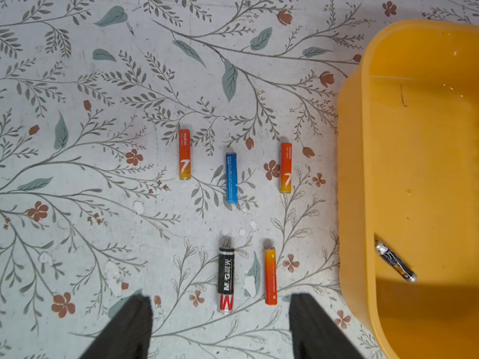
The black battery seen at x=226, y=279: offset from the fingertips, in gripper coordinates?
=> 0.2 cm left, 9.4 cm down and 9.0 cm forward
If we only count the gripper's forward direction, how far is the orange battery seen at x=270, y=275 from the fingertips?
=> 9.6 cm
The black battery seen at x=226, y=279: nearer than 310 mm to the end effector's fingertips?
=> yep
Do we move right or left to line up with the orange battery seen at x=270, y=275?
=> right
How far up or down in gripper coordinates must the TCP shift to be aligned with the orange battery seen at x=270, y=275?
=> 9.7 cm down
